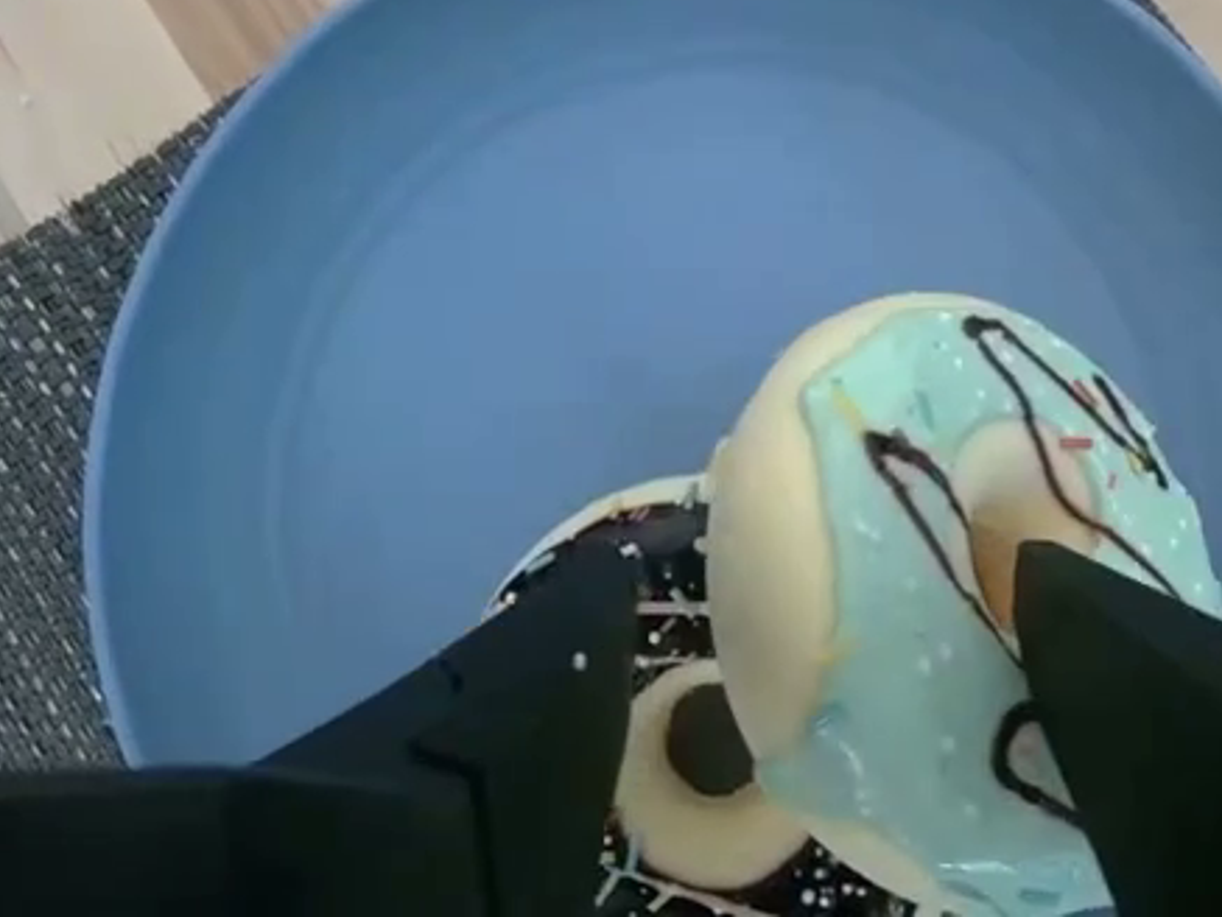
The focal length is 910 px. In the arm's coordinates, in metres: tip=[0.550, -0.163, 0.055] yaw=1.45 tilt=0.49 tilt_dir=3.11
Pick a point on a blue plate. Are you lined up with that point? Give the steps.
Blue plate: pixel (404, 275)
Spot straight below the gripper: (832, 575)
Offset right in the picture ≈ -0.073 m
Offset up in the picture ≈ 0.050 m
Picture right, in the arm's axes = (cos(yaw), sin(yaw)) = (cos(1.45), sin(1.45)) = (0.121, 0.993)
Picture up, in the arm's axes = (-sin(yaw), cos(yaw)) = (-0.993, 0.121)
Move = offset right × picture right + offset up × picture up = -0.073 × (0.121, 0.993) + 0.050 × (-0.993, 0.121) = (-0.058, -0.066) m
Target = tip + move = (0.550, -0.163) + (-0.058, -0.066) = (0.492, -0.229) m
Distance to move = √((-0.058)² + (-0.066)²) = 0.088 m
Lined up (within 0.02 m)? 0.088 ≥ 0.02, so no
